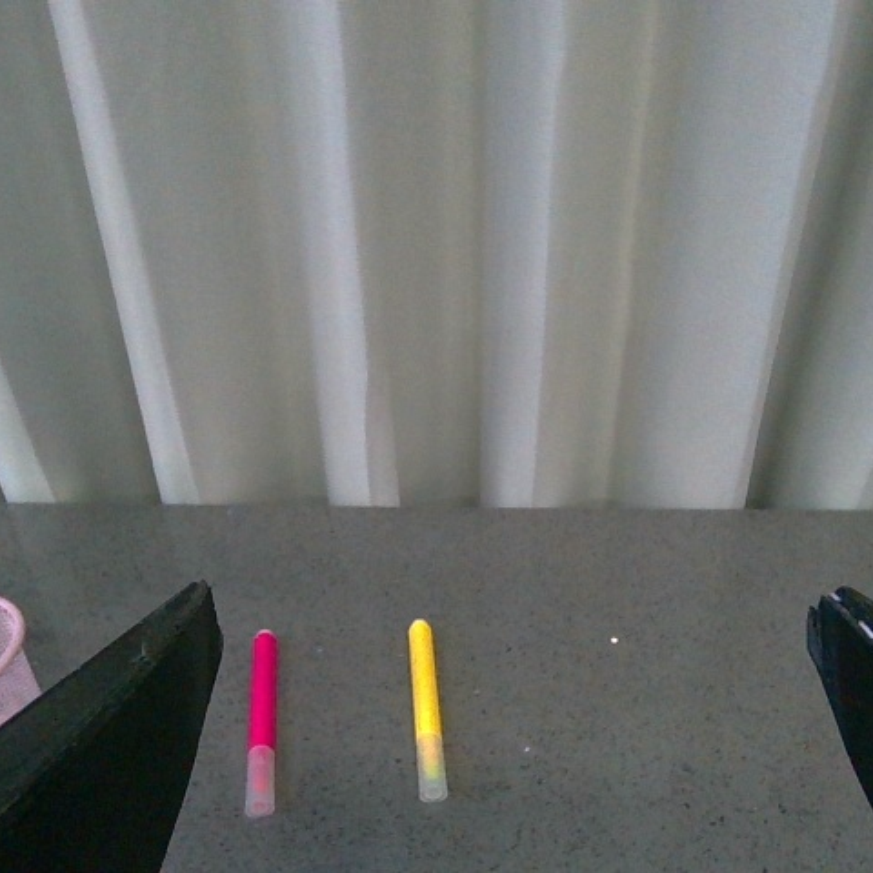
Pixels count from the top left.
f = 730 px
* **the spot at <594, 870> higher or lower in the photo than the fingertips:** lower
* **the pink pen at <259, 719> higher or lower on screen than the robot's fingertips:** lower
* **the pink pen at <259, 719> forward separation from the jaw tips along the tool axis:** 21 cm
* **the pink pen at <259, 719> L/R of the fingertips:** left
